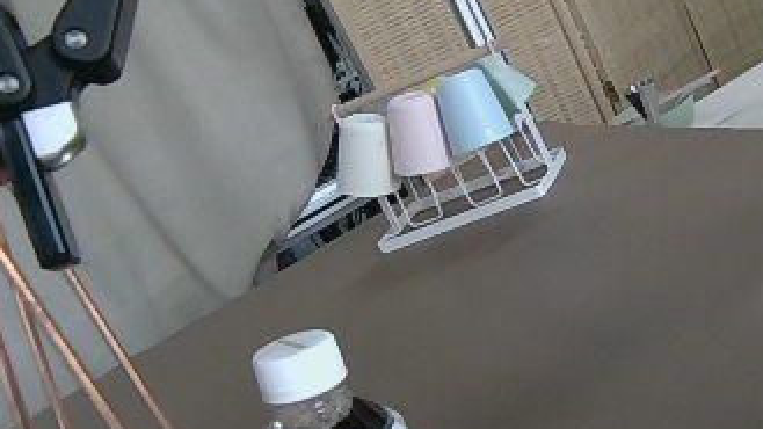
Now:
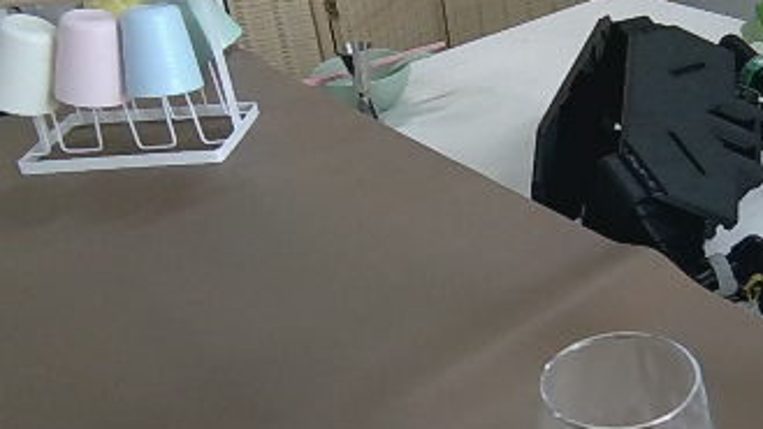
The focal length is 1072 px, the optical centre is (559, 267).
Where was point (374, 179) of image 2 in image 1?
[682, 163]
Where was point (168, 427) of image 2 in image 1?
[547, 369]
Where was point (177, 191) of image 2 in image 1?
[511, 223]
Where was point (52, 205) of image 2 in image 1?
[411, 263]
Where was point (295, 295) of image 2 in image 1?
[634, 256]
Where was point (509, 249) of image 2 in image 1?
out of view
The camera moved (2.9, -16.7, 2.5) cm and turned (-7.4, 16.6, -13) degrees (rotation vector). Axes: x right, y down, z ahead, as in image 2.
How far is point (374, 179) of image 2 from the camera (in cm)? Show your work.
In image 1: (682, 163)
Lens distortion: small
Corrected for the turn = (682, 163) rotated by (7.4, -16.6, 13) degrees = (408, 15)
Disparity in y = 15 − 179 = -164 px
Pixels from centre = 15 − 267 = -252 px
Depth = (focal length × move down − pixels from centre × move ahead) ÷ disparity = (1072 × (-16.7) − (-252) × 2.5) ÷ (-164) = (-17902.4 − (-630)) ÷ (-164) = -17272.4 ÷ (-164) = 105.3 cm
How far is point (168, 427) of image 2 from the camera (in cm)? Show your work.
In image 1: (547, 369)
Lens distortion: small
Corrected for the turn = (547, 369) rotated by (7.4, -16.6, 13) degrees = (221, 190)
Disparity in y = 190 − 427 = -237 px
Pixels from centre = 190 − 267 = -77 px
Depth = (focal length × move down − pixels from centre × move ahead) ÷ disparity = (1072 × (-16.7) − (-77) × 2.5) ÷ (-237) = (-17902.4 − (-192.5)) ÷ (-237) = -17709.9 ÷ (-237) = 74.7 cm
